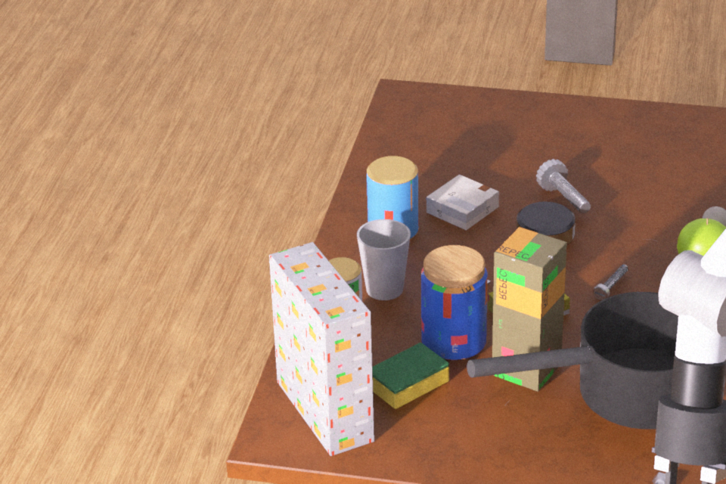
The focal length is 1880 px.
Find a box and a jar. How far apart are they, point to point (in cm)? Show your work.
Box: pixel (323, 348), depth ≈ 227.5 cm
Jar: pixel (454, 302), depth ≈ 245.6 cm
Difference across the image ≈ 17.5 cm
Depth difference = 245.6 − 227.5 = 18.1 cm
Straight-line distance = √(difference across the image² + depth difference²) = √(17.5² + 18.1²) = 25.2 cm
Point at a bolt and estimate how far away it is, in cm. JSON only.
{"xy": [557, 180], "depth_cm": 281.8}
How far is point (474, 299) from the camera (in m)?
2.46
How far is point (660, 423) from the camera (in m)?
2.01
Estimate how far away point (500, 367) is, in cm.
232.4
